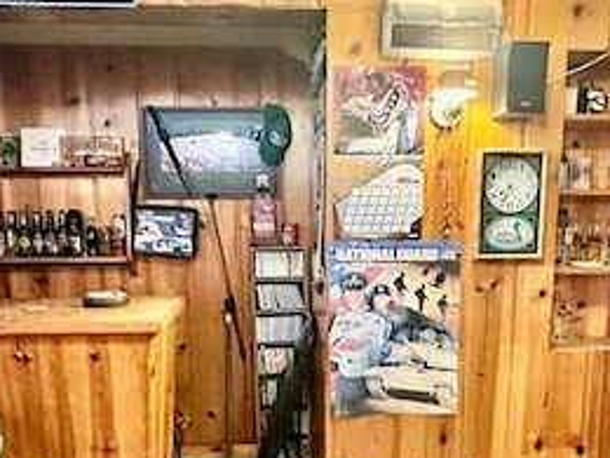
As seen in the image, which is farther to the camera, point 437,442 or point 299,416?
point 299,416

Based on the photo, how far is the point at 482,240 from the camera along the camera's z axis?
2413mm

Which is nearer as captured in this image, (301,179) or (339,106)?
(339,106)

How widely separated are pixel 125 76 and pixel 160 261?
97 centimetres

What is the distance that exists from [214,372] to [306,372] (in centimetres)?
88

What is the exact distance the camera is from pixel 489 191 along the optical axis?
2.41 metres

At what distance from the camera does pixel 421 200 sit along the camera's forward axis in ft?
7.87

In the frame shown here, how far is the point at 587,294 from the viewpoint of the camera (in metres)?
2.70

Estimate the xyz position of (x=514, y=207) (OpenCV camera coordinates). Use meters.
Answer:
(0.78, -0.06, 2.41)

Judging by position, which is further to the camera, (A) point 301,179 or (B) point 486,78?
(A) point 301,179

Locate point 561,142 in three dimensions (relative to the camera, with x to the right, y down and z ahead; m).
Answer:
(0.96, -0.30, 2.47)

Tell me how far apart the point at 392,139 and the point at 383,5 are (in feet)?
1.46

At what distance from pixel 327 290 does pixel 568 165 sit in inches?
45.3

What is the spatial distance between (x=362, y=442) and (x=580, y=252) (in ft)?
3.99

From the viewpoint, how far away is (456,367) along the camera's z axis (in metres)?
2.39

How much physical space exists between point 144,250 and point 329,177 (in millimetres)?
1507

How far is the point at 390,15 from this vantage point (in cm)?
233

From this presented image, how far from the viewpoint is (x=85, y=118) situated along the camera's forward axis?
11.6 feet

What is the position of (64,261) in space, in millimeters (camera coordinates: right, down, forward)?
(-1269, 201, 3454)

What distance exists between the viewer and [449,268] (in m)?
2.39

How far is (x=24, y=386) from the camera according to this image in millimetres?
1994
